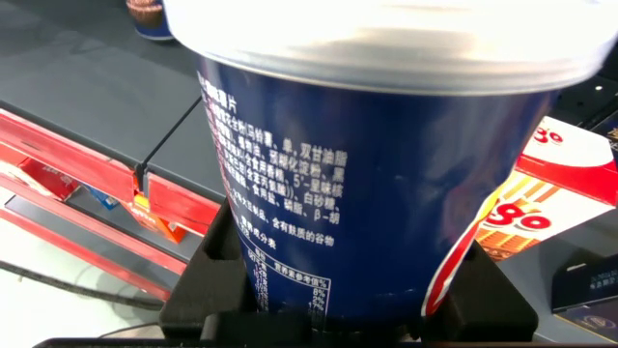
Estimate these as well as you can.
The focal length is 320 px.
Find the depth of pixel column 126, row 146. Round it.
Pixel column 126, row 146 sits about 29 centimetres away.
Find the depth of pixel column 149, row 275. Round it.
Pixel column 149, row 275 sits about 98 centimetres away.
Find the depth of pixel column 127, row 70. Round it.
Pixel column 127, row 70 sits about 34 centimetres away.
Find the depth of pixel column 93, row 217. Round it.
Pixel column 93, row 217 sits about 69 centimetres away.
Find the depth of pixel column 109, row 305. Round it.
Pixel column 109, row 305 sits about 103 centimetres away.
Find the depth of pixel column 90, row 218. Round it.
Pixel column 90, row 218 sits about 69 centimetres away.
